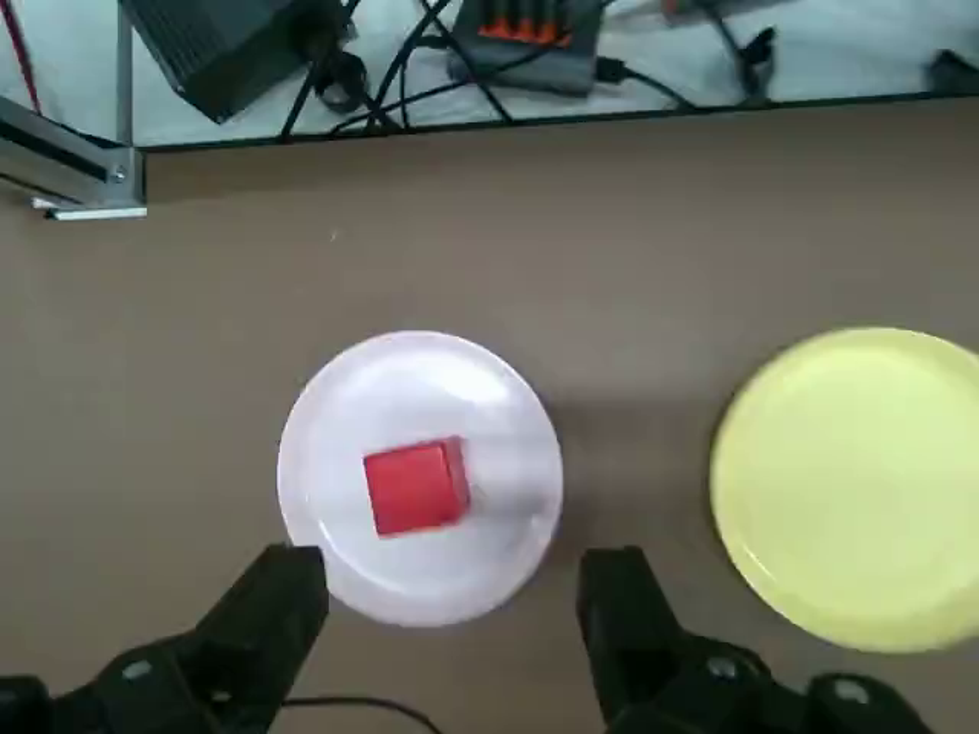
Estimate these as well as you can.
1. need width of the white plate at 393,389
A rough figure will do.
Around 18 centimeters
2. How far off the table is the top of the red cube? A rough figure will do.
Around 5 centimeters
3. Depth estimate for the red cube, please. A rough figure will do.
Around 34 centimeters
